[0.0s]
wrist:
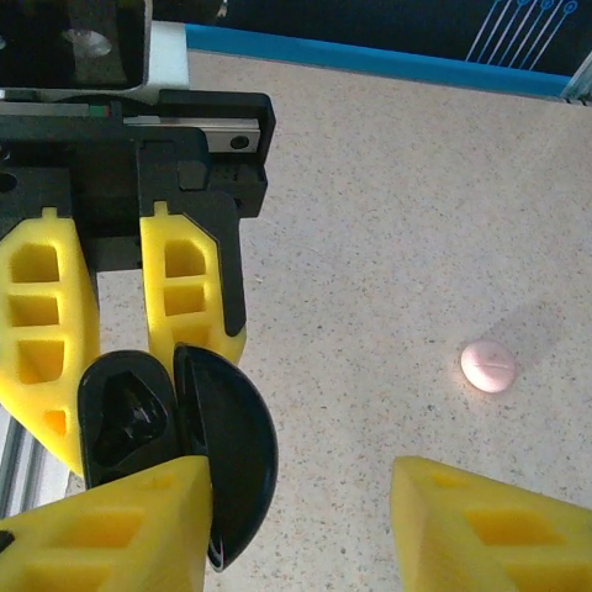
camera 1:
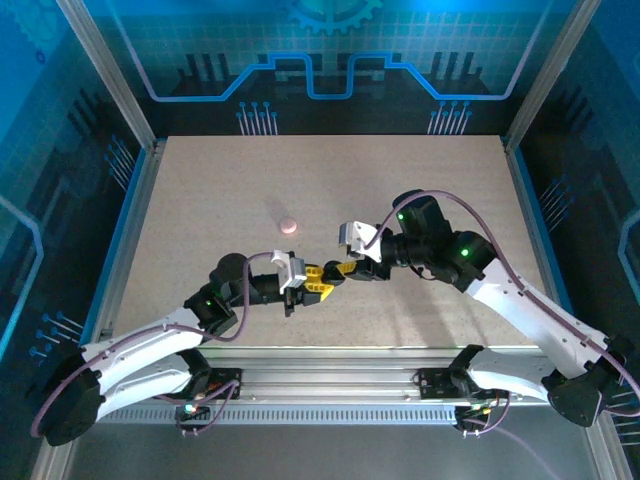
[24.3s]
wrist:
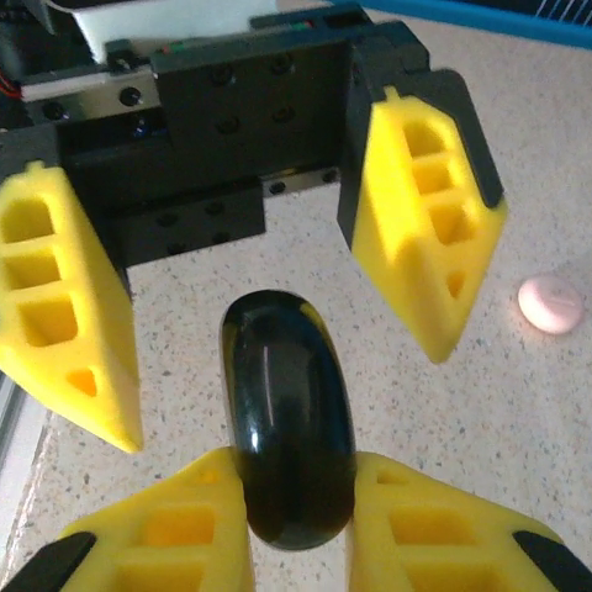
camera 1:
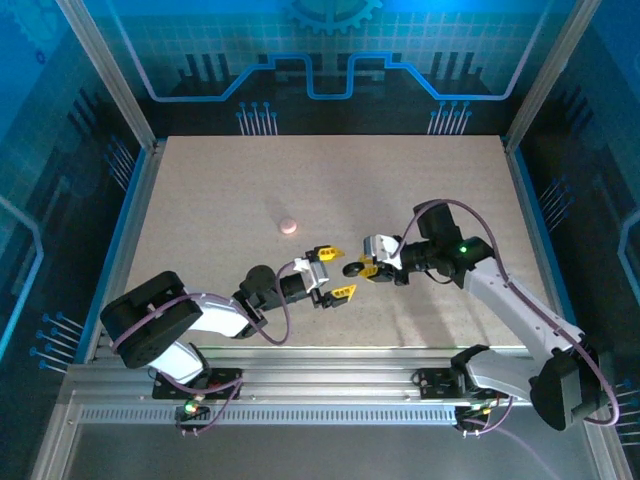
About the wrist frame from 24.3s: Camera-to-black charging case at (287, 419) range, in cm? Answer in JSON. {"value_cm": 7.4}
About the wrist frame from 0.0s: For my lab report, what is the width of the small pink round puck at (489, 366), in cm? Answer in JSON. {"value_cm": 4.8}
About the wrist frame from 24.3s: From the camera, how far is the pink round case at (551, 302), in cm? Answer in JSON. {"value_cm": 35.6}
